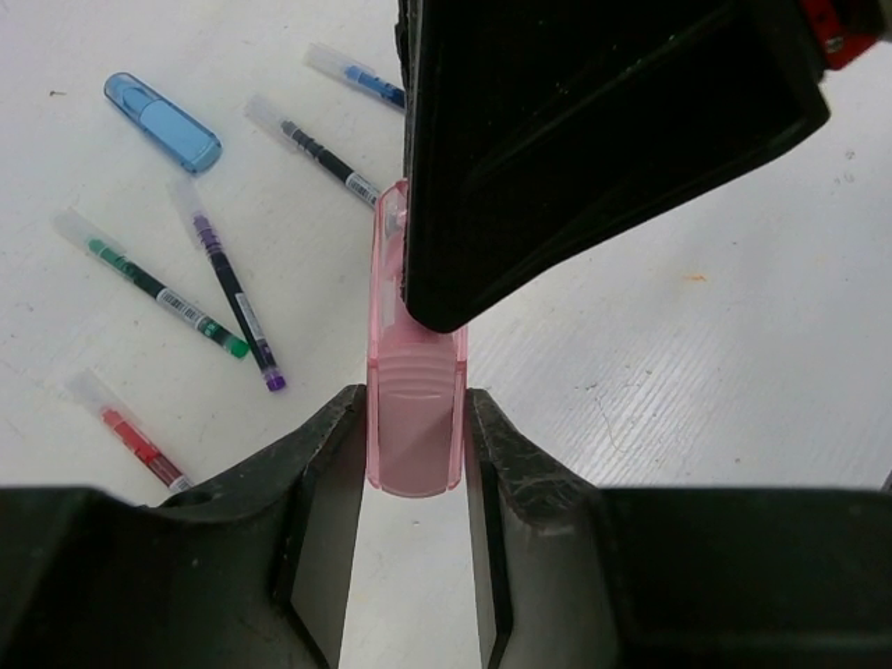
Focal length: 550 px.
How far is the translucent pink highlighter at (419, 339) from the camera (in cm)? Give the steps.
Actual span ≈ 2.4 cm
Edges: (370, 338), (466, 340)
Span in pixels = √((466 - 370)² + (340 - 338)²) = 96 px
Distance from the camera = focal length · actual span / span in pixels = 550 · 2.4 / 96 = 13.8 cm
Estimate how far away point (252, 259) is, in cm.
31.8
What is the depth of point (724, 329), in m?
0.31
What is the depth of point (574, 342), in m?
0.31
